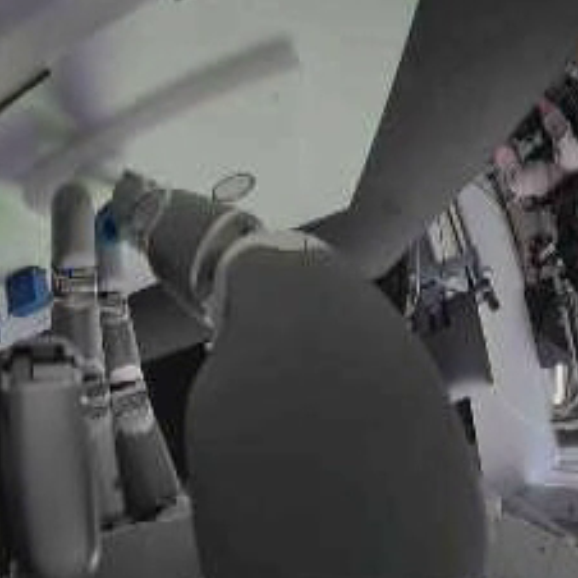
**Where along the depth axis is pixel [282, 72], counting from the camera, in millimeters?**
110mm

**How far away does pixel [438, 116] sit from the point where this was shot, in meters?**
0.196m

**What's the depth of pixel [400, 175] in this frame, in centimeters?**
25.7cm

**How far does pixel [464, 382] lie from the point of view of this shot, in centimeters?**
138.7cm

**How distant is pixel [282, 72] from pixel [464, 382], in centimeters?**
152.7cm

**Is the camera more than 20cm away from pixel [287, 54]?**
no

